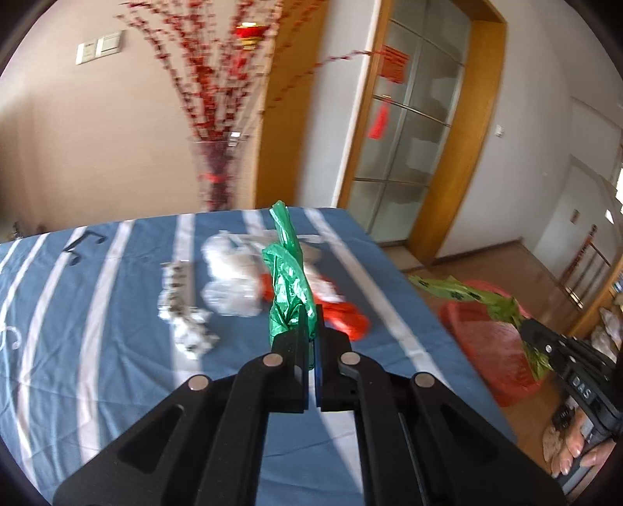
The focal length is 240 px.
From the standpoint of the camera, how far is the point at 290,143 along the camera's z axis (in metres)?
0.771

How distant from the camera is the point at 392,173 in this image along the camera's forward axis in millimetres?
1415

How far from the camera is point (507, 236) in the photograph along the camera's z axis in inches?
89.68

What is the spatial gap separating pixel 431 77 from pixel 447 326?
1.489 meters

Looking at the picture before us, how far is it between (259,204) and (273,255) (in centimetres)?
79.4

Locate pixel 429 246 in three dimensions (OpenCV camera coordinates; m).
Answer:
(0.919, -0.060, 1.669)

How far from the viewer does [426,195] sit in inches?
64.43

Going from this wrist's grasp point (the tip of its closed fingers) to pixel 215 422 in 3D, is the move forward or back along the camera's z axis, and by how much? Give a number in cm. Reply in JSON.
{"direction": "back", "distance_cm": 7.6}

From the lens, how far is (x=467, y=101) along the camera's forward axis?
1089mm

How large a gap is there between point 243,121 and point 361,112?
442 mm

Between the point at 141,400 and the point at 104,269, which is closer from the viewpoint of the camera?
the point at 141,400

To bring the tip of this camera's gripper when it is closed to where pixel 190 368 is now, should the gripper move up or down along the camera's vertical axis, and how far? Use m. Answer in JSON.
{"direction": "down", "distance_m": 0.082}

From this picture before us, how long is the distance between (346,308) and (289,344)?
0.212 m

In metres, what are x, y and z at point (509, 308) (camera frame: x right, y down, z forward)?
(0.186, 0.049, 0.160)

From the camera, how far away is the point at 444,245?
1.677 metres

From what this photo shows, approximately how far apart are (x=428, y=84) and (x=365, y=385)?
1.644 meters

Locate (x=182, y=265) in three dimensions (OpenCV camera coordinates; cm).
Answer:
(-18.5, 1.5, 31.5)

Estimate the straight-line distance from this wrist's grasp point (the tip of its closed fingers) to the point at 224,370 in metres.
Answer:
0.145

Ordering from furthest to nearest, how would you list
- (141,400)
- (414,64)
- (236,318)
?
1. (414,64)
2. (236,318)
3. (141,400)

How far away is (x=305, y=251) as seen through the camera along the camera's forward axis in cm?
38.2

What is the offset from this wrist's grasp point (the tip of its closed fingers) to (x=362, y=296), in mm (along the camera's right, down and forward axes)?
(76, 25, 206)

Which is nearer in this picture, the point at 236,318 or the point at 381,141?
the point at 236,318

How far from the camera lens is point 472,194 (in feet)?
4.690

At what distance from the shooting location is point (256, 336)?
255 mm

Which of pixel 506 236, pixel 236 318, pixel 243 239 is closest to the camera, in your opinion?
pixel 236 318

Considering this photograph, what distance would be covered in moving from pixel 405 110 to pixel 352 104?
2.070 ft

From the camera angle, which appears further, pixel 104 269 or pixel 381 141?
pixel 381 141
